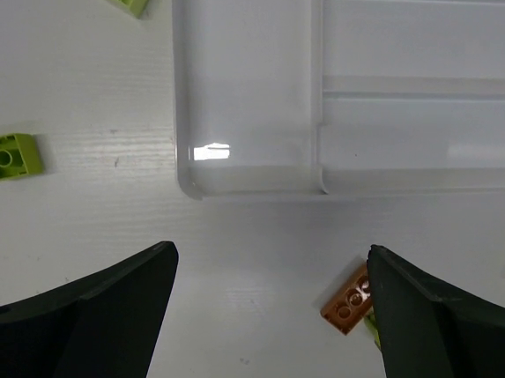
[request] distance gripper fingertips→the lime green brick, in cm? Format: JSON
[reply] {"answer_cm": 23.1}
